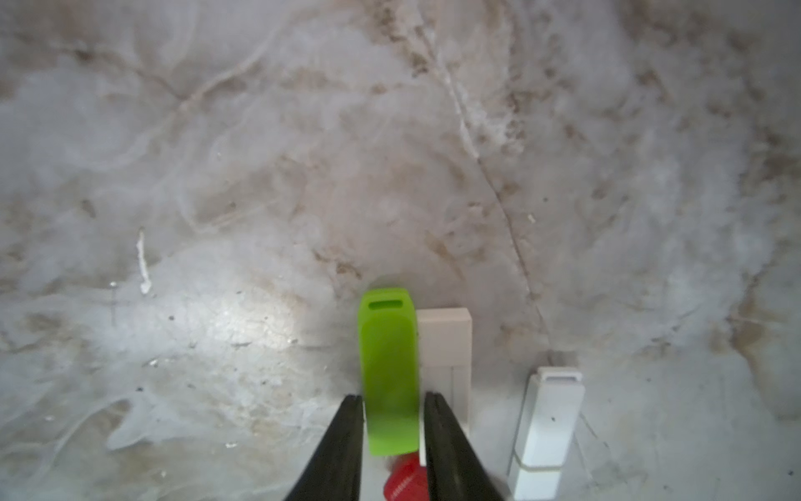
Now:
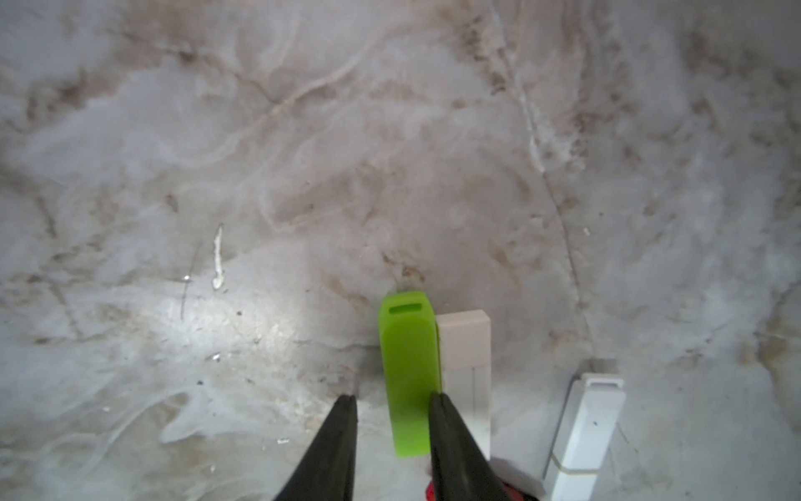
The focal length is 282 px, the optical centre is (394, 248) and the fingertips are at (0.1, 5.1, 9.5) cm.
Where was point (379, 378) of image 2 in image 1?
[324, 379]
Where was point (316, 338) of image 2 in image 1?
[254, 341]
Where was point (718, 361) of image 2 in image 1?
[688, 349]
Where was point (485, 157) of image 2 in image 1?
[413, 144]
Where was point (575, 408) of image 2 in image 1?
[533, 403]
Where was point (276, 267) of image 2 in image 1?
[204, 270]
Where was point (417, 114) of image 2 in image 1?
[335, 102]
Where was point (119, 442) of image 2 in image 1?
[65, 451]
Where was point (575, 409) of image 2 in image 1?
[532, 404]
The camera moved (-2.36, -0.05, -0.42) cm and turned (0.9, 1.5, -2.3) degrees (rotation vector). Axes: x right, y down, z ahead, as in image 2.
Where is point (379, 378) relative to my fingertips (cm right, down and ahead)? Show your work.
Match in image 1: (324, 379)
Lens distortion: small
Corrected for the turn = (324, 379) rotated by (-0.9, -1.5, 2.3) degrees = (310, 382)
Shift in x = 310 − 379 = -69 px
Pixels from centre = 310 − 394 = -84 px
Depth = (focal length × move right − pixels from centre × move ahead) ÷ shift = (282 × (-2.36) − (-84) × (-0.42)) ÷ (-69) = (-665.52 − 35.28) ÷ (-69) = -700.8 ÷ (-69) = 10.2 cm
Right of the camera ≈ -0.6 cm
Down from the camera ≈ 4.4 cm
From the fingertips = (right, down, depth) − fingertips = (-0.6, 4.4, 10.2) − (0.1, 5.1, 9.5) = (-0.7, -0.7, 0.7) cm
Is that point where the fingertips would close? maybe
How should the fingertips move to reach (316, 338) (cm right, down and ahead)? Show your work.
Match in image 1: (254, 341)
Lens distortion: small
Corrected for the turn = (254, 341) rotated by (-0.9, -1.5, 2.3) degrees = (240, 341)
Shift in x = 240 − 316 = -76 px
Pixels from centre = 240 − 394 = -154 px
Depth = (focal length × move right − pixels from centre × move ahead) ÷ shift = (282 × (-2.36) − (-154) × (-0.42)) ÷ (-76) = (-665.52 − 64.68) ÷ (-76) = -730.2 ÷ (-76) = 9.6 cm
Right of the camera ≈ -2.7 cm
Down from the camera ≈ 2.9 cm
From the fingertips = (right, down, depth) − fingertips = (-2.7, 2.9, 9.6) − (0.1, 5.1, 9.5) = (-2.8, -2.2, 0.1) cm
Is that point where the fingertips would close? no
